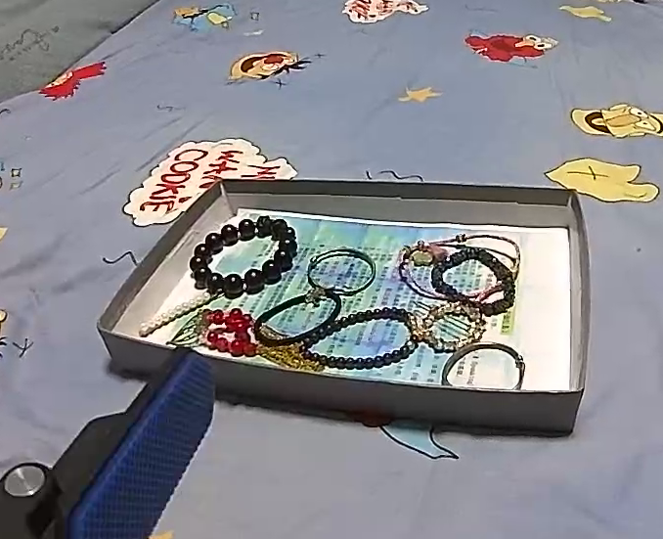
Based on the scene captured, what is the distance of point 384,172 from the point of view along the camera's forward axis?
534mm

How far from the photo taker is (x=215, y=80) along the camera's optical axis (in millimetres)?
785

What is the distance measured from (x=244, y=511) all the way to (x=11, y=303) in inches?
11.18

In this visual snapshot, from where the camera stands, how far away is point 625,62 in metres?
0.69

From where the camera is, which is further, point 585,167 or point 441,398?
point 585,167

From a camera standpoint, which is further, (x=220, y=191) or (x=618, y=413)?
(x=220, y=191)

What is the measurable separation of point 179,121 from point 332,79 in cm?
20.4

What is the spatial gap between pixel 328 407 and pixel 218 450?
0.219ft

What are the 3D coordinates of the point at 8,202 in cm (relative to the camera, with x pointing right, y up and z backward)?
(-34.5, 5.8, -56.9)

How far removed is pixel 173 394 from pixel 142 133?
24.39 inches

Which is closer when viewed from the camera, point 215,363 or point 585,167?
point 215,363

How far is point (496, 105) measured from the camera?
0.63 metres

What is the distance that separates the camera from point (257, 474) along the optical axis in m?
0.30

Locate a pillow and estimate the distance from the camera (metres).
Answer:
[11,0], 0.892 metres

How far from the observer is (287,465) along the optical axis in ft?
1.01

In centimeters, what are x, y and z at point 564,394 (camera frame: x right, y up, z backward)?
(11.1, -6.4, -27.4)

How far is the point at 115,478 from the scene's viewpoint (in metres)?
0.08

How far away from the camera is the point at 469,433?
0.30 meters
